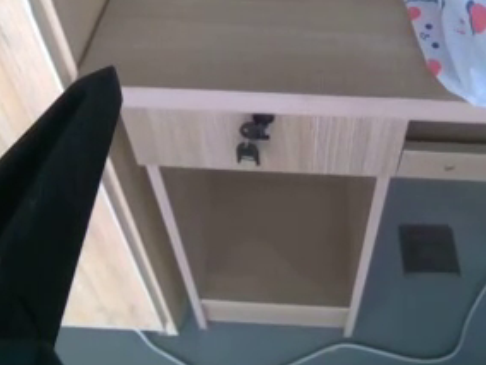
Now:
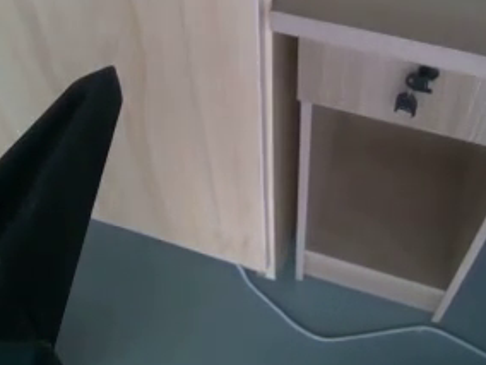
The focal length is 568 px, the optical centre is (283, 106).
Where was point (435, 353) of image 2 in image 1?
out of view
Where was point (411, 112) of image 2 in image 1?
[255, 159]
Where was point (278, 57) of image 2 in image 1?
hidden
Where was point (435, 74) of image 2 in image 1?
[270, 119]
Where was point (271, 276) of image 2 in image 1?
[172, 332]
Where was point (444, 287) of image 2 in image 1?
[346, 304]
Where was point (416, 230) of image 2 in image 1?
[311, 250]
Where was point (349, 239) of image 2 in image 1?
[245, 275]
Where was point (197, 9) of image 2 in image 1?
out of view
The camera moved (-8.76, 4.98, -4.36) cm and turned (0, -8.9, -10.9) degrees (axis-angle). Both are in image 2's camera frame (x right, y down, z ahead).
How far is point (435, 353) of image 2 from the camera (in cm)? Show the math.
Same point in image 1: out of view, so can't triangulate
Depth ~ 101.5 cm
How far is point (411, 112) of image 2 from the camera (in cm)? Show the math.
Same point in image 1: (255, 159)
Lens distortion: small
Corrected for the turn = (255, 159) rotated by (0, 8.9, 10.9) degrees = (333, 161)
Parallax in x = 333 - 411 = -78 px
Pixels from centre = 333 - 283 = 50 px
Depth = (focal length * move right - pixels from centre * move ahead) / parallax = (568 * (-8.76) - 50 * (-4.36)) / (-78) = (-4975.68 - (-218)) / (-78) = -4757.68 / (-78) = 61.0 cm
